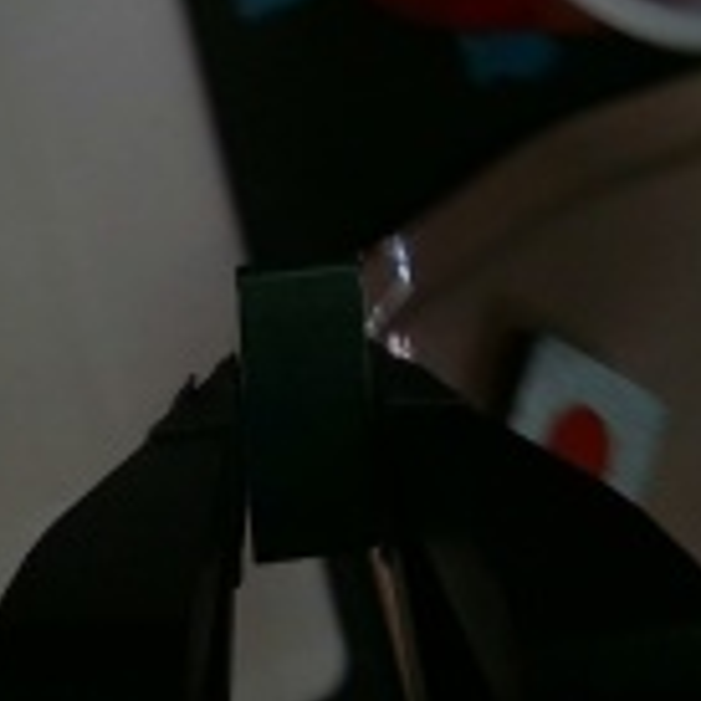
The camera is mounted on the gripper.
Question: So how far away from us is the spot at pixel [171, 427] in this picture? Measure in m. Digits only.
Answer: 0.113

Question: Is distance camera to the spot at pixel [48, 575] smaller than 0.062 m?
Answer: Nope

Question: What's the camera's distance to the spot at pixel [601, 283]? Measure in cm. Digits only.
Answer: 23.1

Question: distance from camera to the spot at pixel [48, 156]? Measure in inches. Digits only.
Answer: 7.5

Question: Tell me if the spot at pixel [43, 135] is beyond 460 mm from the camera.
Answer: Nope

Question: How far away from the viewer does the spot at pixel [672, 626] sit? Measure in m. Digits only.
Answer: 0.076

